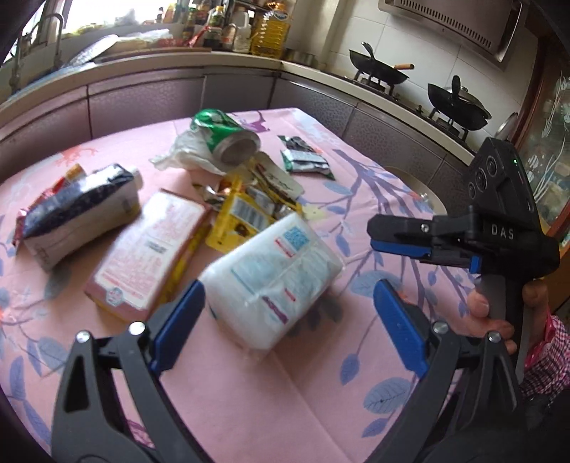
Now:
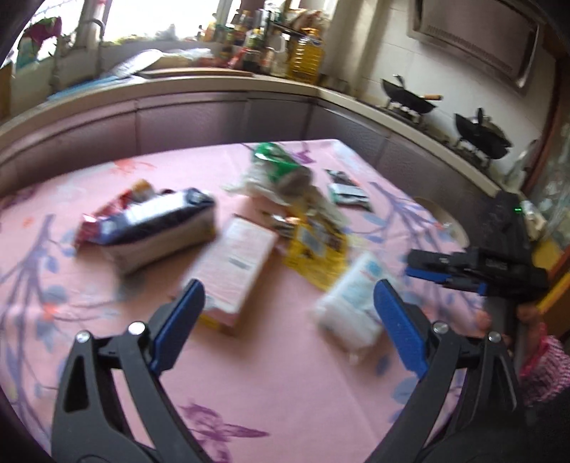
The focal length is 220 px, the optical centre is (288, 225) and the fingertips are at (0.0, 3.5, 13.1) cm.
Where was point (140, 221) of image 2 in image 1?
[57, 207]
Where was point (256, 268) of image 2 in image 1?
[175, 251]
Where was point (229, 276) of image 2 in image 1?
[143, 263]
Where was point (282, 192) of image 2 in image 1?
[222, 160]
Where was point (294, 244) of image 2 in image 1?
[223, 219]
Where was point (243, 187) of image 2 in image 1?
[174, 157]
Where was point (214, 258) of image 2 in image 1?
[130, 243]
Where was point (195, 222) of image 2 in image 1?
[111, 202]
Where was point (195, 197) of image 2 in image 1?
[113, 173]
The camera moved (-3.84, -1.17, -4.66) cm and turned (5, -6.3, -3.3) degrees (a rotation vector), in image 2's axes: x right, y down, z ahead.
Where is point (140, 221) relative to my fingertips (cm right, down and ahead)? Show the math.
In image 1: (57, 207)
Lens distortion: too large to triangulate
Depth by eye ≈ 16.7 cm
Right of the camera ≈ -13.4 cm
Down from the camera ≈ -0.4 cm
From the fingertips = (right, down, depth) − fingertips = (-13.4, -0.4, 16.7) − (0.0, 3.5, 13.1) = (-13.4, -3.9, 3.6) cm
Between the fingers? no
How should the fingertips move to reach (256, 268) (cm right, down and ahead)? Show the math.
In image 1: (175, 251)
Lens distortion: too large to triangulate
Depth by eye ≈ 19.8 cm
Right of the camera = (x − centre x) × depth ÷ focal length = (256 − 288) × 19.8 ÷ 220 = -2.9 cm
Down from the camera = (y − centre y) × depth ÷ focal length = (268 − 225) × 19.8 ÷ 220 = 3.9 cm
From the fingertips = (right, down, depth) − fingertips = (-2.9, 3.9, 19.8) − (0.0, 3.5, 13.1) = (-2.9, 0.4, 6.7) cm
Between the fingers? no
